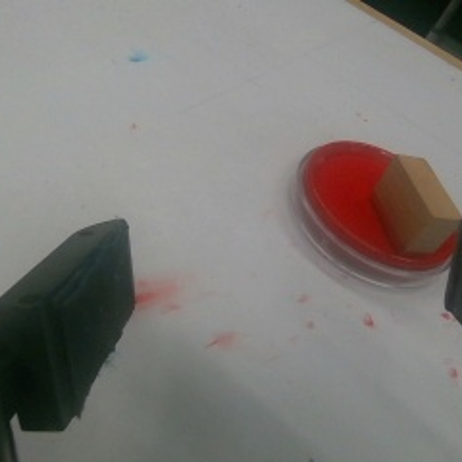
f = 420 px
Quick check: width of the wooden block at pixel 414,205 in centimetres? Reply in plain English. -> Approximately 2.4 cm.
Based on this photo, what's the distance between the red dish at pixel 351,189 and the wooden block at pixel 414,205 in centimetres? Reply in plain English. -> Straight line: 3.4 cm.
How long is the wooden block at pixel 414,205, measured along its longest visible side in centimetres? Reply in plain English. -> Maybe 3.9 cm.
